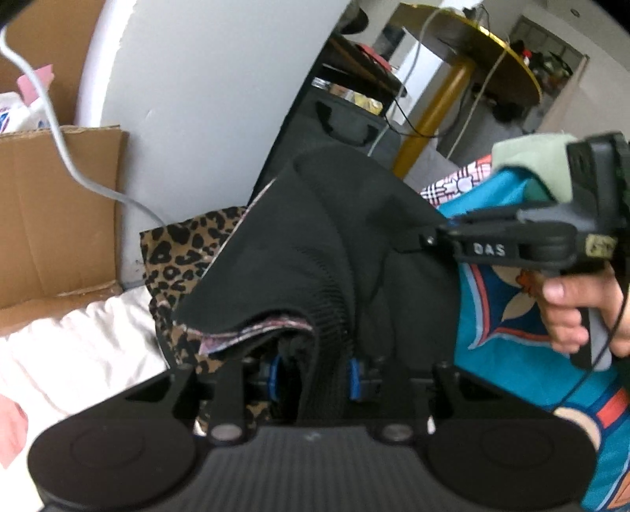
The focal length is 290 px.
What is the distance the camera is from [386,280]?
21.7cm

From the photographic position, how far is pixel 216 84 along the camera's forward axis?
25.0 centimetres

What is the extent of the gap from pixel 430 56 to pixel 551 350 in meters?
1.96

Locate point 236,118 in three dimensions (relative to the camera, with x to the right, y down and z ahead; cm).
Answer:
(-9.3, -19.0, 30.5)

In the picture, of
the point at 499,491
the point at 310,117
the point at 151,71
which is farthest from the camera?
the point at 310,117

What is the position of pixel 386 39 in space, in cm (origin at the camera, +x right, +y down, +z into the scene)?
(83.1, -270.8, 241.9)

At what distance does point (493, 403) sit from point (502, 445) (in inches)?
0.79

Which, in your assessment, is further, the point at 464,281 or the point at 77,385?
the point at 464,281

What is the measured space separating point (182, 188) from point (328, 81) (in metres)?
0.57

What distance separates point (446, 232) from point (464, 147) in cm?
267.1

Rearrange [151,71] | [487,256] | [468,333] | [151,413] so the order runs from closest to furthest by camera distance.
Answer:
[151,413], [487,256], [151,71], [468,333]

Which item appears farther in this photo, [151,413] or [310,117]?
[310,117]

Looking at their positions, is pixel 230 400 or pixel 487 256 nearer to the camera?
pixel 230 400

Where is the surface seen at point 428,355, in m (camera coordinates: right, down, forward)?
(0.087, 0.059, 0.201)

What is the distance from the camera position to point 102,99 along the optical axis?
179 mm

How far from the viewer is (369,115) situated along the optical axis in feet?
2.11

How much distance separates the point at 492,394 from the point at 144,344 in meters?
0.32

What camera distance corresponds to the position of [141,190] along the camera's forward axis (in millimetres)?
281

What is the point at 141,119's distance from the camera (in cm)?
22.2

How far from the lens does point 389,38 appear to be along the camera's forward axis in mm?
2406

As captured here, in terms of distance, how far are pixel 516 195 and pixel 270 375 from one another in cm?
29.8

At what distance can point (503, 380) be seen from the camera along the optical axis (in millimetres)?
316

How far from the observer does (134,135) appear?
0.23 m
